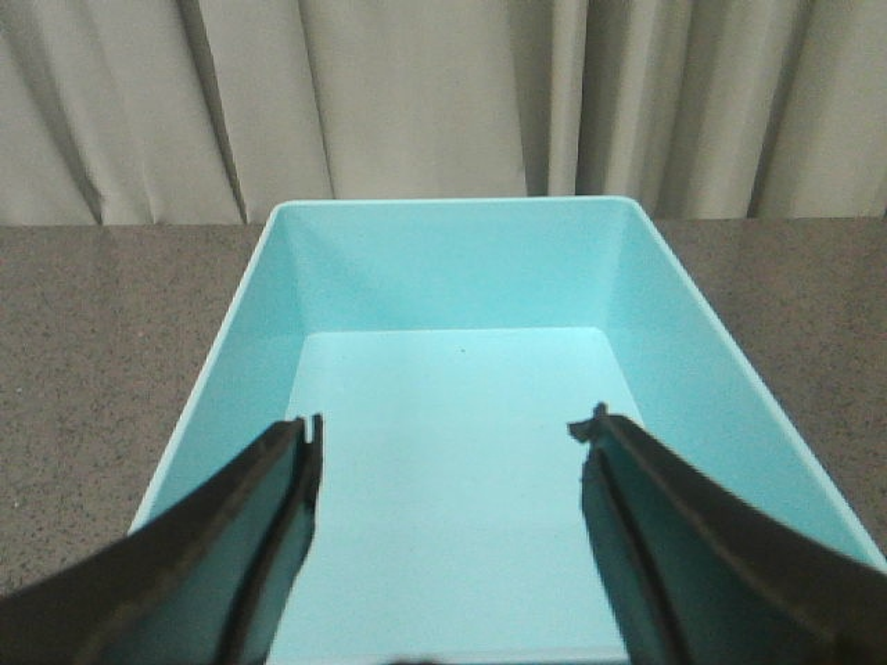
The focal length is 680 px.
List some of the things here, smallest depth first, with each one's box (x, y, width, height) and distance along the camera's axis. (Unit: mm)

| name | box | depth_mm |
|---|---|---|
| light blue plastic bin | [134, 197, 750, 468] | 479 |
| beige curtain | [0, 0, 887, 224] | 608 |

